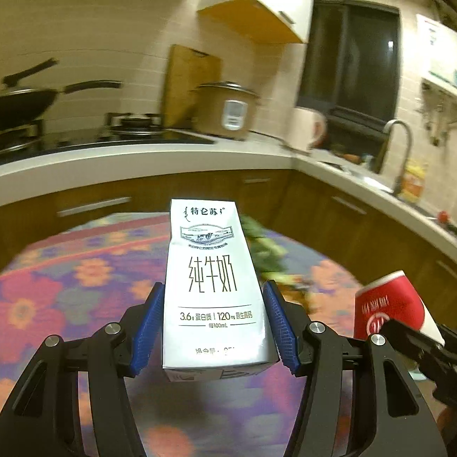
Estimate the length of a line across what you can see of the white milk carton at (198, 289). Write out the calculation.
Actual size ≈ 5.3 cm
Endpoints: (165, 289), (260, 289)
Size in the image = 260 - 165 = 95 px
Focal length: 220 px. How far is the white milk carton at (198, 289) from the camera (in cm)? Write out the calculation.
Depth = focal length * actual size / size in the image = 220 * 5.3 / 95 = 12.3 cm
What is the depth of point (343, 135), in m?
1.125
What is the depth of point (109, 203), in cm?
38.0
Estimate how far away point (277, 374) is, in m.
0.175
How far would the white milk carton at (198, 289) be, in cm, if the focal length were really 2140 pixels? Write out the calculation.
Depth = focal length * actual size / size in the image = 2140 * 5.3 / 95 = 119.4 cm
